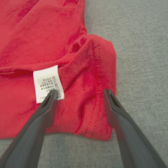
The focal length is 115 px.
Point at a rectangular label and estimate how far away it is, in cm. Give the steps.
Position in the image: (45, 81)
Edge pixels: (34, 86), (60, 82)
Size in the image = sqrt((60 - 34)^2 + (86 - 82)^2) = 26 px
Real size: about 2.6 cm
Distance = focal length * real size / size in the image = 115 * 2.6 / 26 = 11.5 cm
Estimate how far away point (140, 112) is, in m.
0.10
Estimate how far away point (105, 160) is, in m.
0.09
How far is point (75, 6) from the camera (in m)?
0.15
